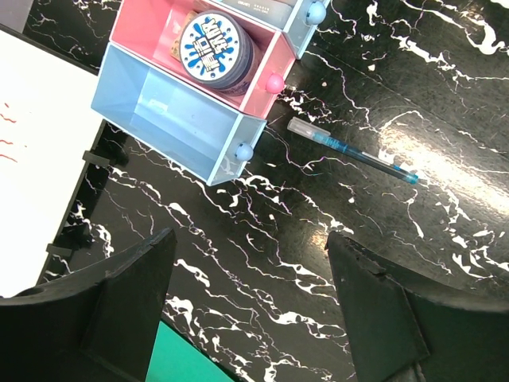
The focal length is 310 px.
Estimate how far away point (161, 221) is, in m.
0.403
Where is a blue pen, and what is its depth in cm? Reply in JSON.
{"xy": [305, 129], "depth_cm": 33.0}
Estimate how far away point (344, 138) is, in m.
0.327
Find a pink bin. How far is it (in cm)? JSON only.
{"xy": [147, 27], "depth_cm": 34.6}
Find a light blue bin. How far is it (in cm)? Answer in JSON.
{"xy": [180, 122], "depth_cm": 37.7}
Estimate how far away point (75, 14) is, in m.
0.409
